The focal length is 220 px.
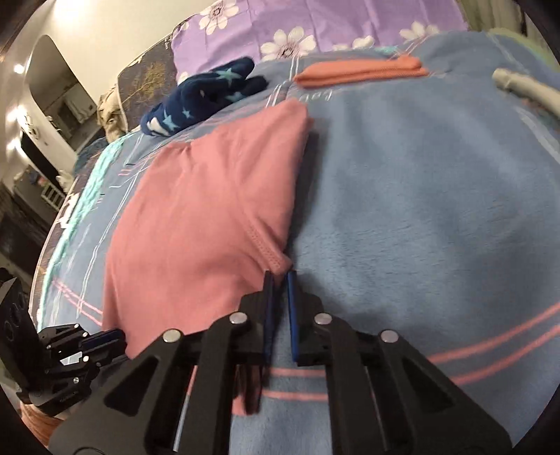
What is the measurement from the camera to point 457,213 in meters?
0.09

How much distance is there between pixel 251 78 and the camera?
1.309 feet

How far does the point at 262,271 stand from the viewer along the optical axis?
12.6cm

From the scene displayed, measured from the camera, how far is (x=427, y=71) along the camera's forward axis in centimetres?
18.4

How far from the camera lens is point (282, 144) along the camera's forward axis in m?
0.16

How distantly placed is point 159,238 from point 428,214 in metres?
0.20

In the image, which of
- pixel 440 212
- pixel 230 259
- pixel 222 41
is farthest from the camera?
pixel 222 41

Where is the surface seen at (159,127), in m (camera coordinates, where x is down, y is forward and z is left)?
(-0.232, 0.429, 0.298)

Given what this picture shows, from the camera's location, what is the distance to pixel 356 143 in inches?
6.35

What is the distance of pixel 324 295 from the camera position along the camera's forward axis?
109 millimetres

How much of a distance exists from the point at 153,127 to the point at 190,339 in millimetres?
563

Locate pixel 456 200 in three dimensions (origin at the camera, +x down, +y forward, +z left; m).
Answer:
(-0.013, 0.098, -0.107)

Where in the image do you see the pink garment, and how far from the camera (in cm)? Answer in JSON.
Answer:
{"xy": [203, 217], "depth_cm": 15.7}

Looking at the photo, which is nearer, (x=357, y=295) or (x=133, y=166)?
(x=357, y=295)

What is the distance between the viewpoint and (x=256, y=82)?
0.40m

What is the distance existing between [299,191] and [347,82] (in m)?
0.20

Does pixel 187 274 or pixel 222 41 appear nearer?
pixel 187 274

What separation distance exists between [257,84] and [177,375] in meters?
0.49
